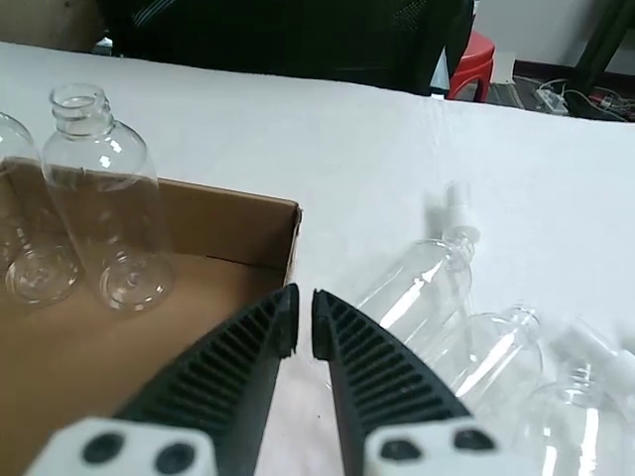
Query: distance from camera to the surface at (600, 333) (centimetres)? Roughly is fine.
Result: About 27cm.
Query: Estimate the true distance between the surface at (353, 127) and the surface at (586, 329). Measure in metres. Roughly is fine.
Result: About 0.24m.
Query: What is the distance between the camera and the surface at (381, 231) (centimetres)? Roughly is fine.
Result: About 31cm.
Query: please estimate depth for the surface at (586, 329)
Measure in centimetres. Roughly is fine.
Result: About 27cm.
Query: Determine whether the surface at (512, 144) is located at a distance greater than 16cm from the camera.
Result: Yes.
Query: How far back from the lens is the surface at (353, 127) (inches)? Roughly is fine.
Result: About 16in.
